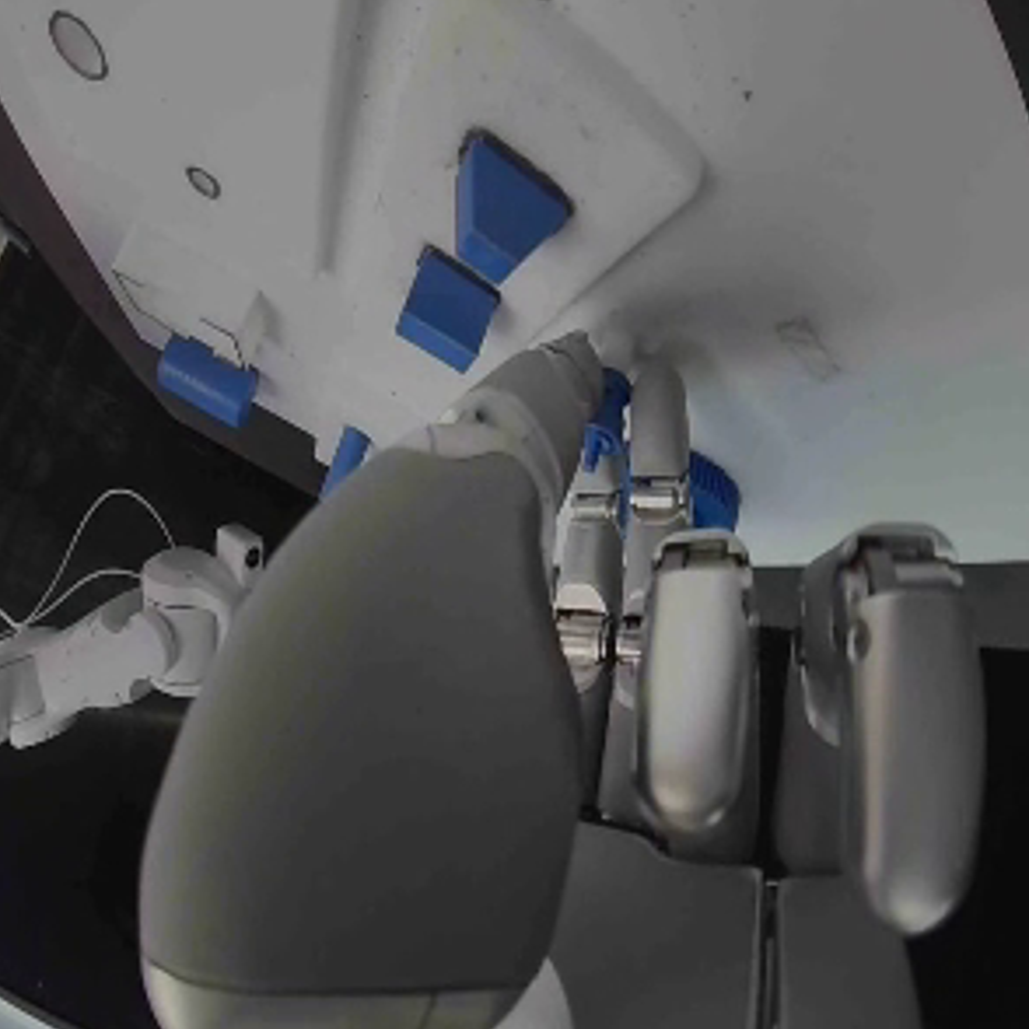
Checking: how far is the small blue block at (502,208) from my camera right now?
The depth is 7.7 cm.

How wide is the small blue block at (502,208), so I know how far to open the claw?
Something like 1.9 cm.

